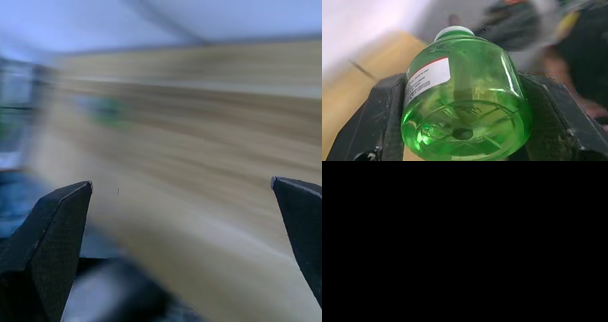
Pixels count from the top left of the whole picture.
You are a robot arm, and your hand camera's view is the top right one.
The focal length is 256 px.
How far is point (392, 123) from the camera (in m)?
0.070
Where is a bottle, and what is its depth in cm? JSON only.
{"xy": [462, 104], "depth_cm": 7.0}
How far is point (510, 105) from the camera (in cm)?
7.2
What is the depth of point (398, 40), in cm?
57.4
